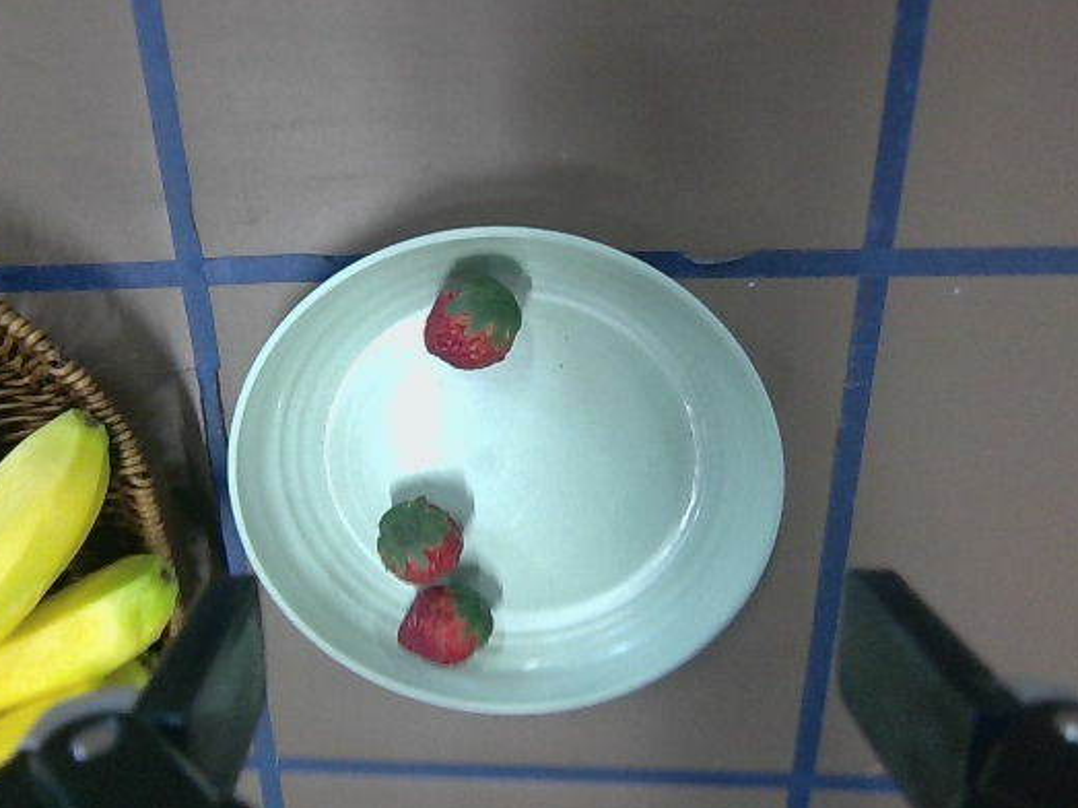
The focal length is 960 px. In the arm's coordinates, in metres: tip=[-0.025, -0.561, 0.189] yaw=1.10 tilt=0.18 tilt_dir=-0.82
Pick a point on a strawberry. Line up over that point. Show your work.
Strawberry: at (475, 318)
Where the gripper would land: (557, 281)
Offset right in the picture ≈ -0.027 m
Offset up in the picture ≈ -0.007 m
Picture right, in the arm's axes = (cos(yaw), sin(yaw)) = (cos(1.10), sin(1.10)) = (0.454, 0.891)
Picture up, in the arm's axes = (-sin(yaw), cos(yaw)) = (-0.891, 0.454)
Move = offset right · picture right + offset up · picture up = -0.027 · (0.454, 0.891) + (-0.007) · (-0.891, 0.454) = (-0.006, -0.027) m
Target = tip + move = (-0.025, -0.561) + (-0.006, -0.027) = (-0.031, -0.588) m
Distance to move = √((-0.006)² + (-0.027)²) = 0.028 m
Lined up to begin with (within 0.02 m)? 0.028 ≥ 0.02, so no
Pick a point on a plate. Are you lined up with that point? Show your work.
Plate: at (609, 462)
Where the gripper would land: (557, 281)
Offset right in the picture ≈ 0.019 m
Offset up in the picture ≈ -0.072 m
Picture right, in the arm's axes = (cos(yaw), sin(yaw)) = (cos(1.10), sin(1.10)) = (0.454, 0.891)
Picture up, in the arm's axes = (-sin(yaw), cos(yaw)) = (-0.891, 0.454)
Move = offset right · picture right + offset up · picture up = 0.019 · (0.454, 0.891) + (-0.072) · (-0.891, 0.454) = (0.073, -0.016) m
Target = tip + move = (-0.025, -0.561) + (0.073, -0.016) = (0.048, -0.577) m
Distance to move = √(0.073² + (-0.016)²) = 0.075 m
Lined up (within 0.02 m)? 0.075 ≥ 0.02, so no
